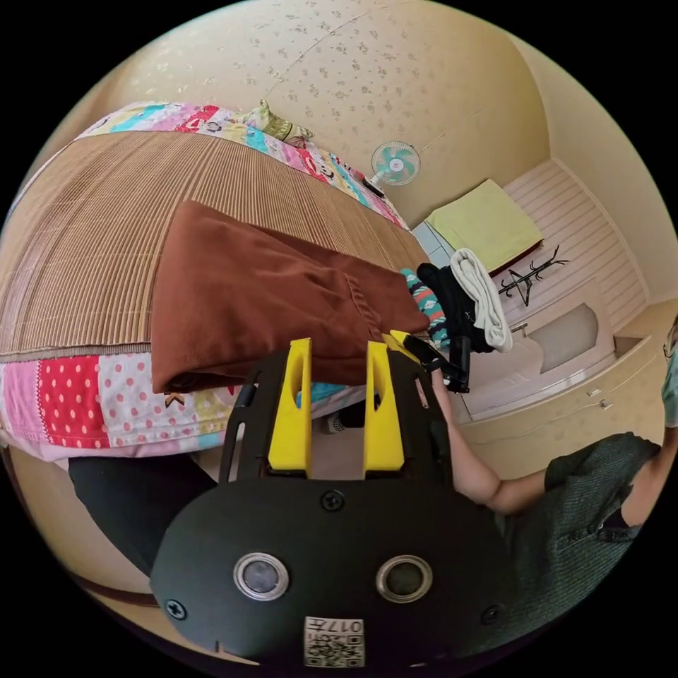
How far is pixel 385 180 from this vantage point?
139.0 cm

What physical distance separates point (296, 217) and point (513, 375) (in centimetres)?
274.1

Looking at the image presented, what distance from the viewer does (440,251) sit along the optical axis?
2196mm

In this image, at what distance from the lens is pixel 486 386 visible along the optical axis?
211.7cm

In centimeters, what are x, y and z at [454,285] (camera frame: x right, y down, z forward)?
(44.4, -23.9, 69.5)

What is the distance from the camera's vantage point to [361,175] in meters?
1.496

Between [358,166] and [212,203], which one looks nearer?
[212,203]

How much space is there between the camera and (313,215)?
1.939 ft

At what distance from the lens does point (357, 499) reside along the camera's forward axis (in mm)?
47

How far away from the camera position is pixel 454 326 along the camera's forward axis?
2.163 ft

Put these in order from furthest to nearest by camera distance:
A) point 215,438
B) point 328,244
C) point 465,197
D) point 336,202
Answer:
point 465,197 > point 336,202 > point 328,244 > point 215,438

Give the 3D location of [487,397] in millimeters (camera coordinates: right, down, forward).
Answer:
(1857, 650, 2097)

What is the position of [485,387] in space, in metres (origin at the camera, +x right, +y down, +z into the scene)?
(1.825, 0.522, 2.121)

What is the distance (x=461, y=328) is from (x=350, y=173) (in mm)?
1589

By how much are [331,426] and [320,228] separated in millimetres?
863

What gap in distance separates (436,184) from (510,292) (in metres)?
1.606

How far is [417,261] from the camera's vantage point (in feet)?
3.628

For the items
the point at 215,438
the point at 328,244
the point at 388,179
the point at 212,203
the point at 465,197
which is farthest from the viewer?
the point at 465,197

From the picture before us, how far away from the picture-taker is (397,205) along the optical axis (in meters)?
2.034

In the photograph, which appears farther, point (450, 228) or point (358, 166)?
point (450, 228)

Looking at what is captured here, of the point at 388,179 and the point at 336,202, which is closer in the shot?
the point at 336,202

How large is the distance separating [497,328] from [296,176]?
3.264 ft

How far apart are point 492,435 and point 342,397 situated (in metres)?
1.562
